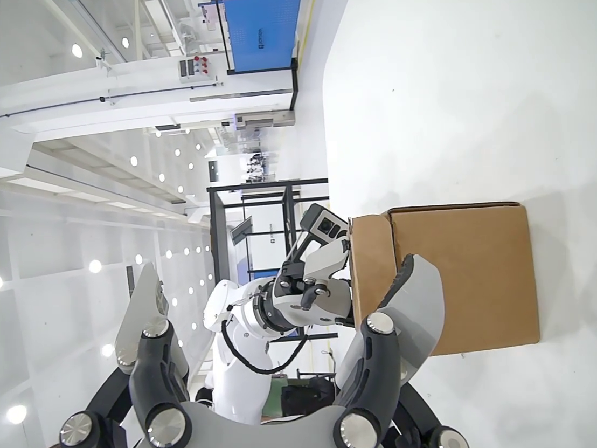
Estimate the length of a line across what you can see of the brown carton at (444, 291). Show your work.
Real span ≈ 8.4 cm
Edge pixels: (437, 205), (449, 353)
Apparent span = √((449 − 437)² + (353 − 205)²) = 148 px
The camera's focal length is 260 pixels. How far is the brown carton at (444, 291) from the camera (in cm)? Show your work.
Depth = focal length × real span / apparent span = 260 × 8.4 / 148 = 14.8 cm
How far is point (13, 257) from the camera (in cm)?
341.4
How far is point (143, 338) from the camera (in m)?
0.082
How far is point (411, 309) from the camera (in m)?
0.085
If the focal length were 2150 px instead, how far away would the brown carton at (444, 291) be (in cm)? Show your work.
Depth = focal length × real span / apparent span = 2150 × 8.4 / 148 = 122.0 cm
